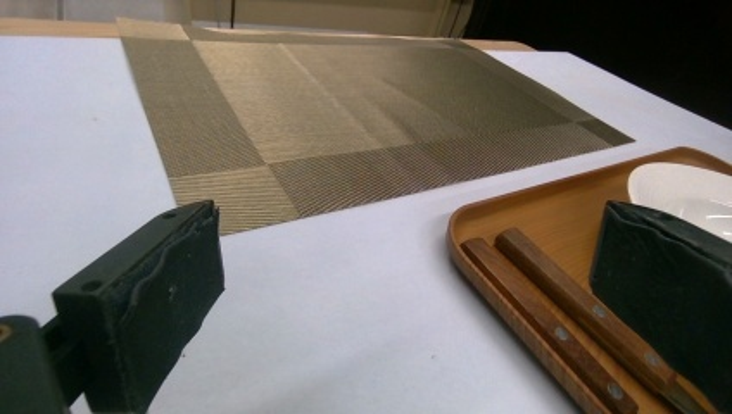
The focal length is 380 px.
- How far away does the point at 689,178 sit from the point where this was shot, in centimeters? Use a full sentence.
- The camera is separated from the point at 689,178 by 27.5 cm.
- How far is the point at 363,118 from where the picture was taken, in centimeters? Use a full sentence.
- Looking through the camera, the point at 363,118 is about 30.9 cm away.
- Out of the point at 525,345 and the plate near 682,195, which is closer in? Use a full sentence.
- Comparing how far the point at 525,345 and the plate near 682,195 are from the camera, the nearer is the point at 525,345.
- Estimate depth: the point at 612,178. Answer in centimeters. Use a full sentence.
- Relative to the camera, the point at 612,178 sits at a depth of 31.8 cm.
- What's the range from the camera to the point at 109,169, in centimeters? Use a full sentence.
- The camera sees the point at 109,169 at a depth of 19.9 cm.
